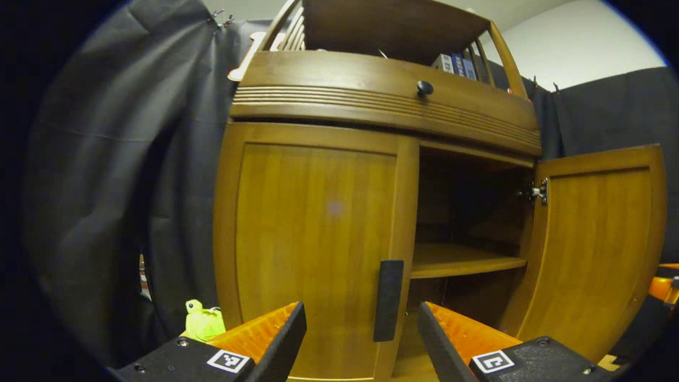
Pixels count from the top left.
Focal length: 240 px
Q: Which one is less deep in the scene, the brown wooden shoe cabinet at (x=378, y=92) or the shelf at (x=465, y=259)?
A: brown wooden shoe cabinet
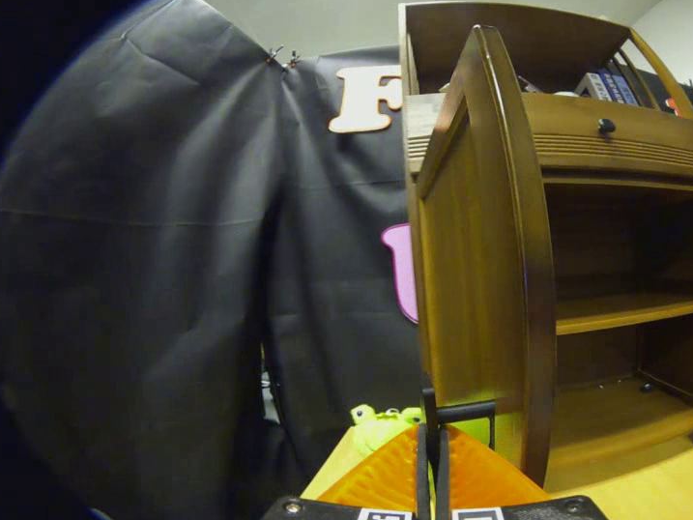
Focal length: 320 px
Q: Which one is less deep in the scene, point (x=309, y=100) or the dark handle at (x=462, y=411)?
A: dark handle at (x=462, y=411)
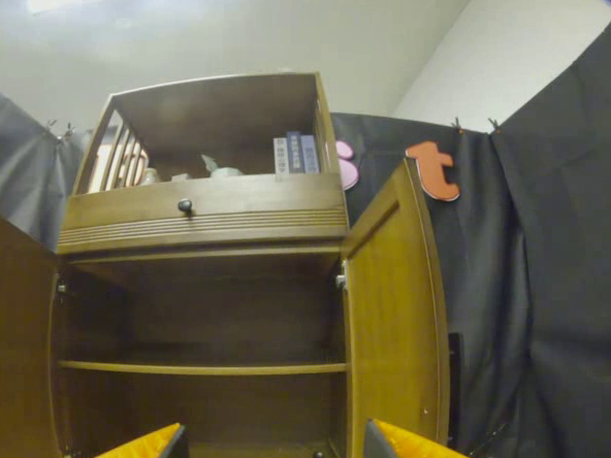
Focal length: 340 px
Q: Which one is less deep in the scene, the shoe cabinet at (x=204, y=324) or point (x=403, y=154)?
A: shoe cabinet at (x=204, y=324)
